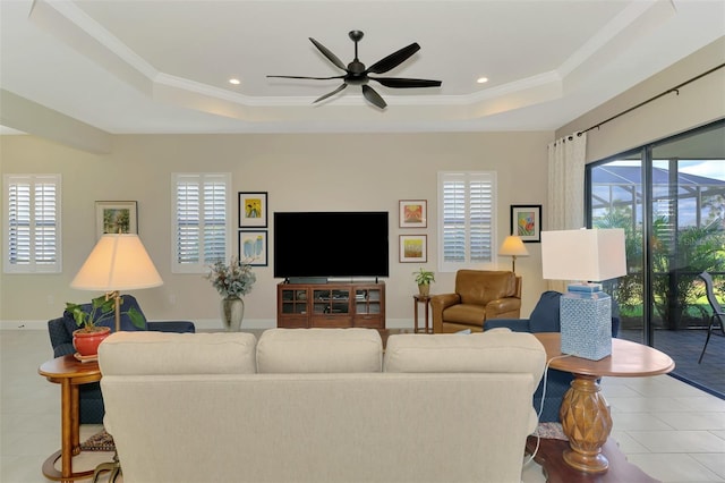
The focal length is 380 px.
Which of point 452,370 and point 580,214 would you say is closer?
point 452,370

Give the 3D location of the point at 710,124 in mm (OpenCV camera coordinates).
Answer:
(3045, -1025, 3348)

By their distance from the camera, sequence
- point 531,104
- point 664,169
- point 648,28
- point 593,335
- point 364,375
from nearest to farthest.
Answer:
point 364,375, point 593,335, point 648,28, point 664,169, point 531,104

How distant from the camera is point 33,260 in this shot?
6113 mm

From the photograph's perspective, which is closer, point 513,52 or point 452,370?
point 452,370

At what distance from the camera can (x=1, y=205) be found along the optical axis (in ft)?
20.1

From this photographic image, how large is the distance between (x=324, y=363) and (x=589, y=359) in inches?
57.5

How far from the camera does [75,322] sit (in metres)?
2.76

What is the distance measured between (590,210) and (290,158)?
444 cm

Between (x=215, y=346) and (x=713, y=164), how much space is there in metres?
4.32

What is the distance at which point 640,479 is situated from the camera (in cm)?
206

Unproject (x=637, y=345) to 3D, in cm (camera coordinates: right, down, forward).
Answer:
(169, 64, 236)

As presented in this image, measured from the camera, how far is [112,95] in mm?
4398

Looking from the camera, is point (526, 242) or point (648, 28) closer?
point (648, 28)

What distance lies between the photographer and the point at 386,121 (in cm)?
543

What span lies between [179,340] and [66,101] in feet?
15.0

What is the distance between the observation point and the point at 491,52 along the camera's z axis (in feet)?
13.1

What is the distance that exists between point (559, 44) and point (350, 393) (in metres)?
3.96

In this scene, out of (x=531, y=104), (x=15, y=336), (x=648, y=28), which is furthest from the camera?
(x=15, y=336)

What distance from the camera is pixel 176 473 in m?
1.66

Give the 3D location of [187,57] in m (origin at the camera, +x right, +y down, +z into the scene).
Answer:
(-1.86, -1.95, 4.07)

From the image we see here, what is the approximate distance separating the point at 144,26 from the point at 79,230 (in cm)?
408

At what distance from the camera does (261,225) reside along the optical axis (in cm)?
602
